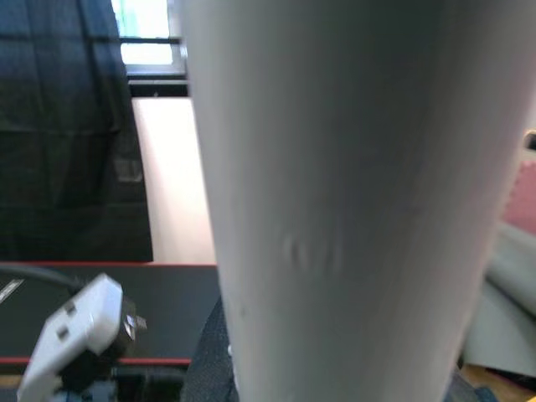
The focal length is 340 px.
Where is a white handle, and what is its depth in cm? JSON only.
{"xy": [352, 202], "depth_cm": 6.4}
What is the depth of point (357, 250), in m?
0.067
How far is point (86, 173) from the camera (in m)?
0.835
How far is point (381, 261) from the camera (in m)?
0.068
